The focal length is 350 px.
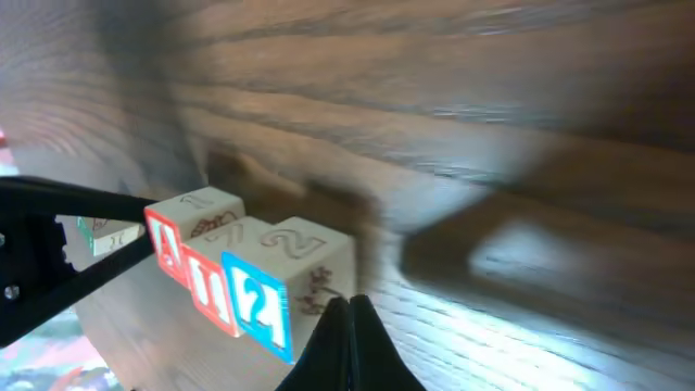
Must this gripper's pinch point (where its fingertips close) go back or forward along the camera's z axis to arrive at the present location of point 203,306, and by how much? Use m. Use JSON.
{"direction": "forward", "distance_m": 0.035}

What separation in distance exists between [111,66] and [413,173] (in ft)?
0.655

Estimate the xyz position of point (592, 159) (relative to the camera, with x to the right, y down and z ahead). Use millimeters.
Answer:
(45, -6, 63)

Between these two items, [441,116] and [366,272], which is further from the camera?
[366,272]

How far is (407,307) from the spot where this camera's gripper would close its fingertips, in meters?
0.022

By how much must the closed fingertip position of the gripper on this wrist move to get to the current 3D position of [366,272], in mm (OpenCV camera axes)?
(7, -10, 17)

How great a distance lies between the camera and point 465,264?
8.7cm

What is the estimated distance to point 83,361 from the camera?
1014mm

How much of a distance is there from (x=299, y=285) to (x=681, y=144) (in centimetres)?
8.3

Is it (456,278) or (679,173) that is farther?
(456,278)

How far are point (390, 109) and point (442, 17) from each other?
0.92 inches

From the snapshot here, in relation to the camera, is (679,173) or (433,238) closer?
(679,173)

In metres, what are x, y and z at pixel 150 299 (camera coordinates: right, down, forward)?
(-0.167, 0.091, 0.302)

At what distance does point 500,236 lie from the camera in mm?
79

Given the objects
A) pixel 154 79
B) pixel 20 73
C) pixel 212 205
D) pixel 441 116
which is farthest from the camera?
pixel 20 73

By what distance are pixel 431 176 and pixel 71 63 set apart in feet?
0.927

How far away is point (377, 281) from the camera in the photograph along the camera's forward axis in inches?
4.32

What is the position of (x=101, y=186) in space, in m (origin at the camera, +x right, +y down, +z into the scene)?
(-0.205, -0.006, 0.295)

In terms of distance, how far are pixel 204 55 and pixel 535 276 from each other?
13.3cm

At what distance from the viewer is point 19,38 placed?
32.5 cm

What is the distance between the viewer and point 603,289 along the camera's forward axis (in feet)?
0.225

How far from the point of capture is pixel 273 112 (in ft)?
0.388

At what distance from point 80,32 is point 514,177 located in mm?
262

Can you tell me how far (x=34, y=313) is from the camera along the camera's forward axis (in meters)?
0.138

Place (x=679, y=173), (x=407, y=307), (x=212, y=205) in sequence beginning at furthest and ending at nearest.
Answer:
(x=212, y=205) > (x=407, y=307) > (x=679, y=173)

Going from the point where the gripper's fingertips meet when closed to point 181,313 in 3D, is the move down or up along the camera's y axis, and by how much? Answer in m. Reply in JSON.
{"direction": "down", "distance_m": 0.052}

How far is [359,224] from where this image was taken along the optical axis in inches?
4.23
